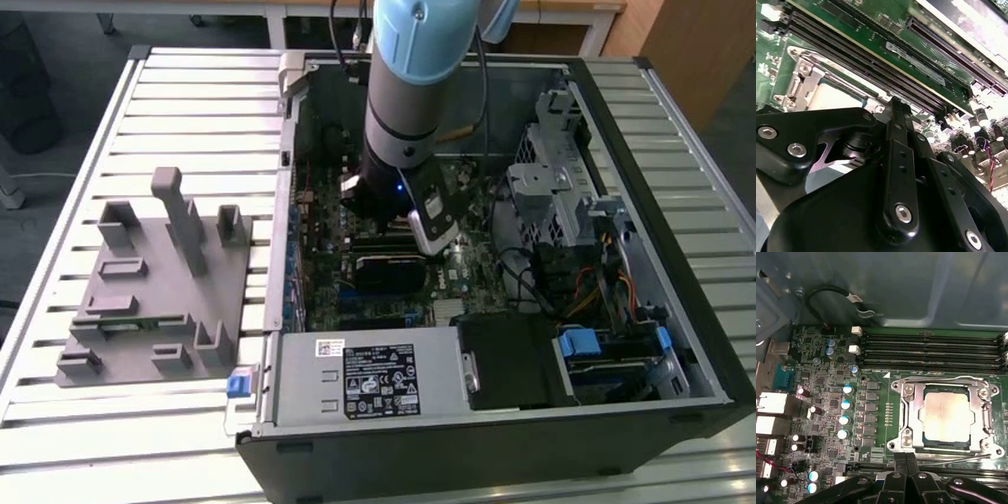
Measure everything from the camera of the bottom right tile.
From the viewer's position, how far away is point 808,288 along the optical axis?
173 millimetres

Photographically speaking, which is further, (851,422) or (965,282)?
(851,422)

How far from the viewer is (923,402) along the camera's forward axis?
0.189 metres

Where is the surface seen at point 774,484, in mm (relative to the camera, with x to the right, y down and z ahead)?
(-93, 91, 181)

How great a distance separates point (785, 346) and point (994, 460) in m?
0.212

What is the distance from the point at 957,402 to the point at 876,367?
8.3 cm

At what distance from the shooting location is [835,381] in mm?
207

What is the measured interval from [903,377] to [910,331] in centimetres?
5.0

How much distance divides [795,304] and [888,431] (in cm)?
13.6

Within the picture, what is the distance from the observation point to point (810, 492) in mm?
173

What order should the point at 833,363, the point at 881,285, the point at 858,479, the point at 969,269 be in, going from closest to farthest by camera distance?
the point at 858,479, the point at 969,269, the point at 881,285, the point at 833,363

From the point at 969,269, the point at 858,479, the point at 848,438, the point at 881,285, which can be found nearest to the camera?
the point at 858,479

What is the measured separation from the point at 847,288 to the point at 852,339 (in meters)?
0.046

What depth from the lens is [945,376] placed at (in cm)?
19.9

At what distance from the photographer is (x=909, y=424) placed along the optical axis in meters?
0.185

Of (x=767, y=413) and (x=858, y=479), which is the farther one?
(x=767, y=413)

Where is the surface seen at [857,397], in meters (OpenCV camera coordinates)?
(-0.023, 0.019, 0.201)

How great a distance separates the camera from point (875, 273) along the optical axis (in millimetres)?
156

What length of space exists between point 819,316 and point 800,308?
1.8 centimetres

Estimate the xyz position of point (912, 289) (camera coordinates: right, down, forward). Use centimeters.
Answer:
(2.5, -7.1, 16.7)

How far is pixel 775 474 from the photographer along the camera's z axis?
0.177 m

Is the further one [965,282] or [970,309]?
[970,309]

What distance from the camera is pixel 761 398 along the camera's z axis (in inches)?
6.94
